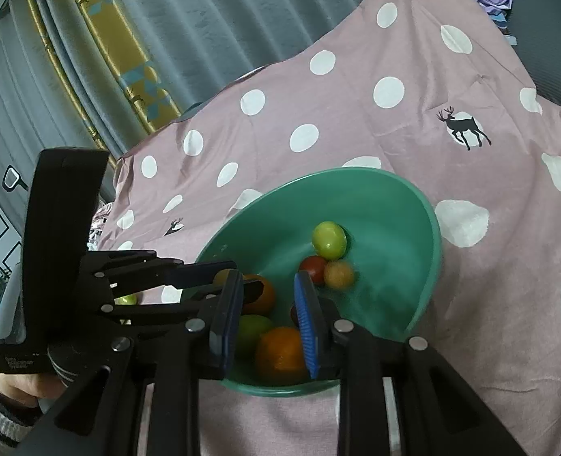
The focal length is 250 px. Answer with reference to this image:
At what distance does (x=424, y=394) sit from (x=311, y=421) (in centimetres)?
13.0

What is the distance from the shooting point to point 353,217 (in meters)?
0.24

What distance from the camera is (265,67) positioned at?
1.790 feet

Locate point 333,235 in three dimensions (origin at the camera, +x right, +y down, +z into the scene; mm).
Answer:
(52, 8, 240)

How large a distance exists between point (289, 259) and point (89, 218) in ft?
0.74

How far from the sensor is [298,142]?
499 millimetres

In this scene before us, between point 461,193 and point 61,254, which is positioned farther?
point 461,193

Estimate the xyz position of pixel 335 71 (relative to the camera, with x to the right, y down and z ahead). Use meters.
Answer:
(0.124, -0.338, 0.455)

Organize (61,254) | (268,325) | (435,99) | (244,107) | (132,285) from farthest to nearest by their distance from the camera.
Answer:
(244,107) → (435,99) → (268,325) → (132,285) → (61,254)

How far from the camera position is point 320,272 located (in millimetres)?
226

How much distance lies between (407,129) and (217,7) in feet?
2.97

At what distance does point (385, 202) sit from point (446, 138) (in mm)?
220

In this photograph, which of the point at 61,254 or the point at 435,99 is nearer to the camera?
the point at 61,254

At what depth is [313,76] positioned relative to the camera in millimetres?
487

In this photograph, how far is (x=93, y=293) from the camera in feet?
0.34

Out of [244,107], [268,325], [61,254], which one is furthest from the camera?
[244,107]

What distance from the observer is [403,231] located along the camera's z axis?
19.5 cm

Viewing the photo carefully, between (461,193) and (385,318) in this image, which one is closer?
(385,318)

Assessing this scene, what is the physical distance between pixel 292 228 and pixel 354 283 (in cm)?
9.5

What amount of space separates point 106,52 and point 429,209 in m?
1.32

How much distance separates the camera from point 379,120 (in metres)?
0.40

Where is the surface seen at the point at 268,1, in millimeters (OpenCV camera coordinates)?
(-35, -891, 678)

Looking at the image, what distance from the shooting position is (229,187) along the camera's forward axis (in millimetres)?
529
